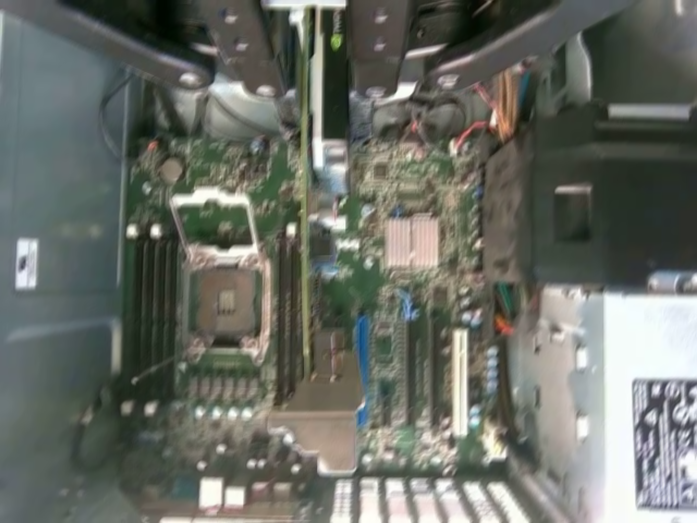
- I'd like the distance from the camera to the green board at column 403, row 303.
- ~0.365 metres
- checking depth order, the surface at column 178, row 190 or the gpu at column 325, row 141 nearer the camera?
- the gpu at column 325, row 141
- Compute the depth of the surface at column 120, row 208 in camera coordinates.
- ~0.367 metres
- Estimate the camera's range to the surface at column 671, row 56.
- ~0.254 metres
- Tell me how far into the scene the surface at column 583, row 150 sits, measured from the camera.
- ~0.230 metres
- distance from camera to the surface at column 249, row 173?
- ~0.373 metres
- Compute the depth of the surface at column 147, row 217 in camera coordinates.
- ~0.374 metres
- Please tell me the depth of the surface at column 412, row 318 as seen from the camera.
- ~0.353 metres
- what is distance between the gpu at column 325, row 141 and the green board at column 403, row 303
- ~0.258 metres
